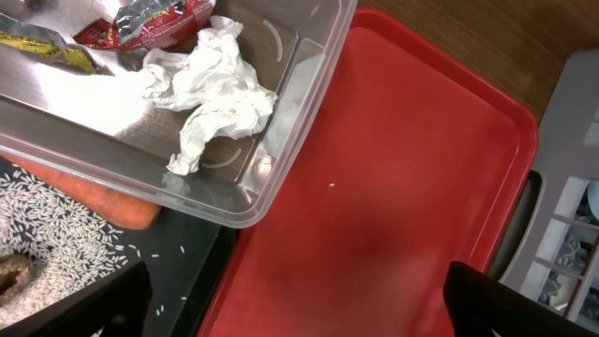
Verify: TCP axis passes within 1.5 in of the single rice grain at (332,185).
Nope

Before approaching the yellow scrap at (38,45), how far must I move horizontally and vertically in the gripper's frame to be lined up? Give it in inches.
6.6 to the left / 2.3 up

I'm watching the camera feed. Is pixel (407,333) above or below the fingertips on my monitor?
Below

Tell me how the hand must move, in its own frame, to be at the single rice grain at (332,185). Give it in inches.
1.3 to the right / 3.2 down / 8.1 forward

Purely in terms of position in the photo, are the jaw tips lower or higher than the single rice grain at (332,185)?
Lower

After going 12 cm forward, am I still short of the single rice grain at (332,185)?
Yep

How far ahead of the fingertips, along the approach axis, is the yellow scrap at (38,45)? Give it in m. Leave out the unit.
0.139

